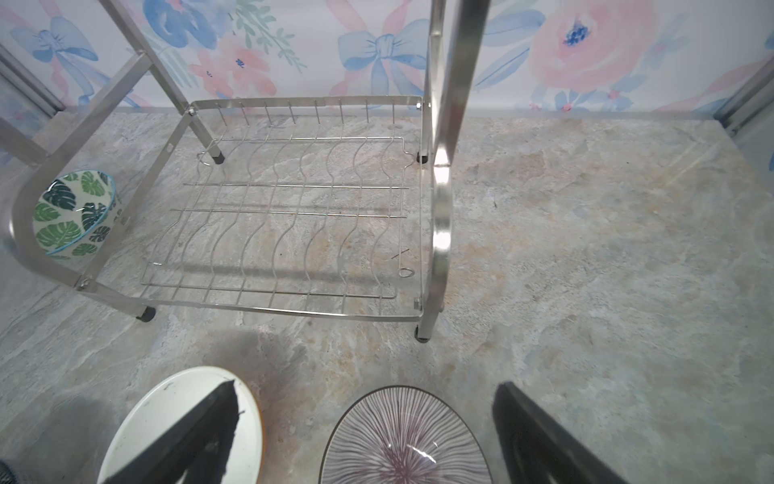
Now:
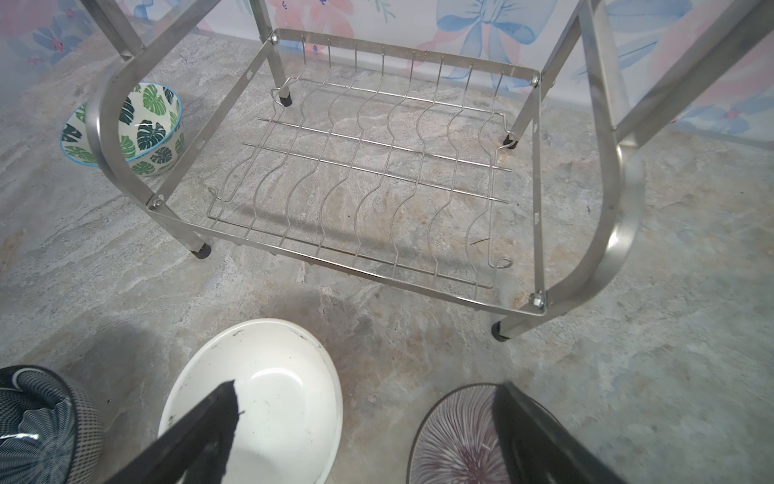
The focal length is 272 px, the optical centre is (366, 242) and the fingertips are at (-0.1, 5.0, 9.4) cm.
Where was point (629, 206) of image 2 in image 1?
[443, 216]
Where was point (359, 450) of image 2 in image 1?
[299, 473]
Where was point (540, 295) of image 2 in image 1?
[420, 297]
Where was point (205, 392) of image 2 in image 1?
[142, 448]
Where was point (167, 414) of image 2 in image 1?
[102, 477]
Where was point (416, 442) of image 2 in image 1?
[326, 454]
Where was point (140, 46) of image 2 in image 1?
[46, 155]
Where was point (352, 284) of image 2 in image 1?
[286, 317]
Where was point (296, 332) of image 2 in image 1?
[221, 375]
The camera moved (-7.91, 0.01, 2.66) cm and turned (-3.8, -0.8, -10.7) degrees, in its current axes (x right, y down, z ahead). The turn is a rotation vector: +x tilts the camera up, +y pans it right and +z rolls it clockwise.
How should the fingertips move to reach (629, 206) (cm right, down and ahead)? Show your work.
Same point in image 1: (443, 216)
Lens distortion: small
With the camera's turn undone = (443, 216) rotated by (3.8, 0.8, 10.7) degrees = (453, 213)
Parallax in x = 453 - 629 = -176 px
Pixels from centre = 453 - 366 = 87 px
Depth = (focal length * move right - pixels from centre * move ahead) / parallax = (272 * (-7.91) - 87 * 2.66) / (-176) = (-2151.52 - 231.42) / (-176) = -2382.94 / (-176) = 13.5 cm
Right of the camera = (x - centre x) * depth / focal length = (629 - 366) * 13.5 / 272 = 13.1 cm
Down from the camera = (y - centre y) * depth / focal length = (206 - 242) * 13.5 / 272 = -1.8 cm
From the fingertips = (right, down, depth) - fingertips = (13.1, -1.8, 13.5) - (-0.1, 5.0, 9.4) = (13.2, -6.8, 4.1) cm
Between the fingers? no
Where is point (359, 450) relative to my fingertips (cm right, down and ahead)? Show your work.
Same point in image 1: (299, 473)
Lens distortion: small
With the camera's turn undone = (299, 473) rotated by (3.8, 0.8, 10.7) degrees = (268, 428)
Parallax in x = 268 - 359 = -91 px
Pixels from centre = 268 - 366 = -98 px
Depth = (focal length * move right - pixels from centre * move ahead) / parallax = (272 * (-7.91) - (-98) * 2.66) / (-91) = (-2151.52 - (-260.68)) / (-91) = -1890.84 / (-91) = 20.8 cm
Right of the camera: about -0.5 cm
Down from the camera: about 15.0 cm
From the fingertips = (right, down, depth) - fingertips = (-0.5, 15.0, 20.8) - (-0.1, 5.0, 9.4) = (-0.4, 10.0, 11.4) cm
Between the fingers? no
